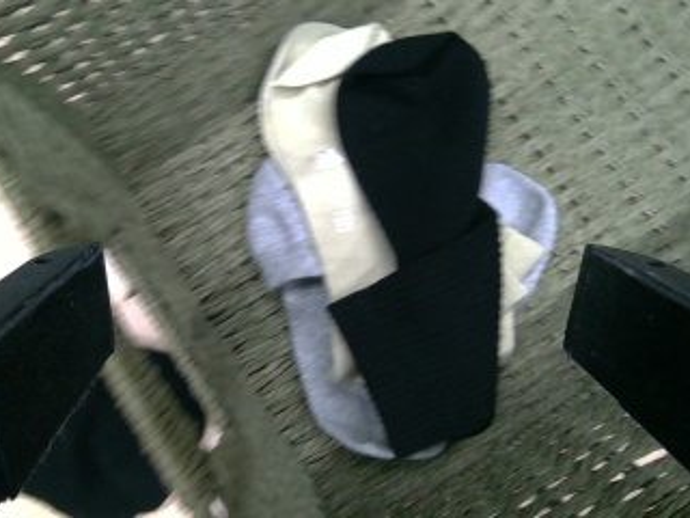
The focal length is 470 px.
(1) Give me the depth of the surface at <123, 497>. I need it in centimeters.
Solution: 22.7 cm.
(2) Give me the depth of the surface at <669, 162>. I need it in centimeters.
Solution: 24.1 cm.
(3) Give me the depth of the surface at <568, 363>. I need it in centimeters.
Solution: 23.4 cm.
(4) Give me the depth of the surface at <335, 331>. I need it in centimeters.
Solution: 20.9 cm.
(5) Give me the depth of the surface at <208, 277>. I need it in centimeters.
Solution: 23.1 cm.
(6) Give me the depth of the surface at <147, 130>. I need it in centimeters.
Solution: 23.3 cm.
